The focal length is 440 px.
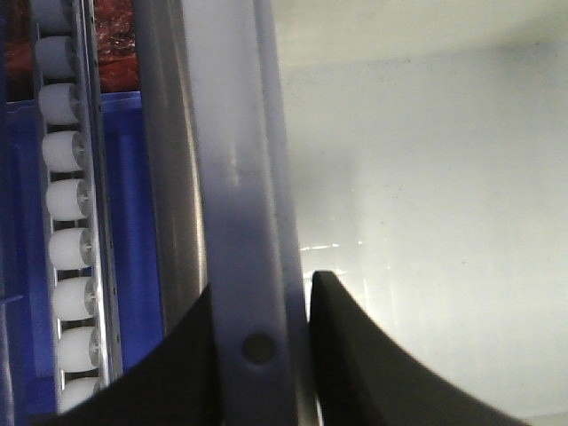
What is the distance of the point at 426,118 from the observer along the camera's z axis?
301 millimetres

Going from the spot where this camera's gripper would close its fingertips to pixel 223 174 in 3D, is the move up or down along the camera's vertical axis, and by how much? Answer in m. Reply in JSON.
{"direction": "up", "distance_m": 0.034}

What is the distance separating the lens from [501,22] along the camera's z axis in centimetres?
26.4

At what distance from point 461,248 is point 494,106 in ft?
0.331

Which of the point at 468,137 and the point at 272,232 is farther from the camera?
the point at 468,137

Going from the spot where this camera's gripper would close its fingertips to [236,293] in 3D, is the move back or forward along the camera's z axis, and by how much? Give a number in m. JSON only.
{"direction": "back", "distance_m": 0.039}

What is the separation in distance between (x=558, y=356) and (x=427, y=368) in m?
0.285

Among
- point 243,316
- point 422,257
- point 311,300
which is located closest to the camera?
point 243,316

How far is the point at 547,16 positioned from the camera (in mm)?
260

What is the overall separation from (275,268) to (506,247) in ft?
0.870

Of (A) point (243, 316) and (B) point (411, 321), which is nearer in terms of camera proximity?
(A) point (243, 316)

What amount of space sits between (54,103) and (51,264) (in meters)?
0.117

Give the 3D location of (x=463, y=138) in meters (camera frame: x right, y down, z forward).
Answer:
(0.130, -0.038, 0.300)

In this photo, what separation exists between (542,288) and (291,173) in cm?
18.5

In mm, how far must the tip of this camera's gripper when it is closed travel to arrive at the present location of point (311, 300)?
15

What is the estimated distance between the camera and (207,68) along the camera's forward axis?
83mm

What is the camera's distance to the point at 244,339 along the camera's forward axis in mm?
82

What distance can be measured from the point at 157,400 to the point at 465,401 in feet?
0.146

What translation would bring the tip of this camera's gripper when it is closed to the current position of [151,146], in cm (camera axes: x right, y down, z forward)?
(-6.3, -5.4, 10.4)

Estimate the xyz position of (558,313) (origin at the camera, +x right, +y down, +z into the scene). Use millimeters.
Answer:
(191, 80, 296)

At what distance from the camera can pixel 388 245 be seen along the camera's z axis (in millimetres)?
292

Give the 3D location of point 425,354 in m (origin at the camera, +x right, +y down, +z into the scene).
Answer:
(0.102, 0.107, 0.295)

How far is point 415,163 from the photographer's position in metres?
0.298

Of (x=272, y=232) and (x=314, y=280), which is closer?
(x=272, y=232)

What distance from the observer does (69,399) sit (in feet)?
0.983

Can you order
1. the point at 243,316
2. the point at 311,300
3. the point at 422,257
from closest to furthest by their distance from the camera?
the point at 243,316, the point at 311,300, the point at 422,257

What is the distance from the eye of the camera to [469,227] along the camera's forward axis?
0.967 feet
